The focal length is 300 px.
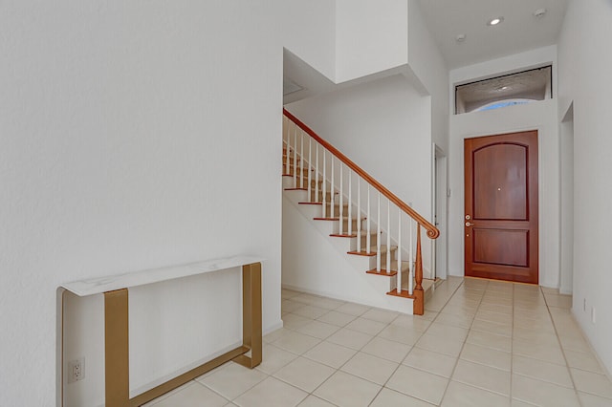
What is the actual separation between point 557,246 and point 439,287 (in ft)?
5.82

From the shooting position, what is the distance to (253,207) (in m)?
2.55

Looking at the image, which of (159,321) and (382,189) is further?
(382,189)

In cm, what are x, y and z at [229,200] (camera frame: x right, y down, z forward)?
(-60, -3, 233)

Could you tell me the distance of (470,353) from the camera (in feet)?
7.69

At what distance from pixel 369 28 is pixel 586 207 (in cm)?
280

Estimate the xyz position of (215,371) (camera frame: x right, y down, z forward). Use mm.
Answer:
(-643, 1194, 2105)

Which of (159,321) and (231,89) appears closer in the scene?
(159,321)

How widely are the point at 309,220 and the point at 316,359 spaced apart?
6.12 feet

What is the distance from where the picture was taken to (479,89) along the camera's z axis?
5.01 m

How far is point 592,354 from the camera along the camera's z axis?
2.31 meters

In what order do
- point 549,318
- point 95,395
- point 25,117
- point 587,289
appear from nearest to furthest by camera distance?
point 25,117
point 95,395
point 587,289
point 549,318

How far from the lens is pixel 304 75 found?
3.49 m

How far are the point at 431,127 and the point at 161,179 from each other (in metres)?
3.51

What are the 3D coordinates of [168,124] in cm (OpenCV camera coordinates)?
(-89, -51, 191)

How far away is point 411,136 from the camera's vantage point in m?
4.15

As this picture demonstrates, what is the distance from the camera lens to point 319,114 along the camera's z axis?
509 cm

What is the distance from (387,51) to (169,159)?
8.62 ft

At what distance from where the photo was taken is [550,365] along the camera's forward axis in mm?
2164

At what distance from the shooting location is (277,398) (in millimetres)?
1796

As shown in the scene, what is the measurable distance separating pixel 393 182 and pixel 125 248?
3.54 meters

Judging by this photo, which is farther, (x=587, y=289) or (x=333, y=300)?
(x=333, y=300)

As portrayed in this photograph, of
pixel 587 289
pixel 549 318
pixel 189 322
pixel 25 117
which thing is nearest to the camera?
pixel 25 117
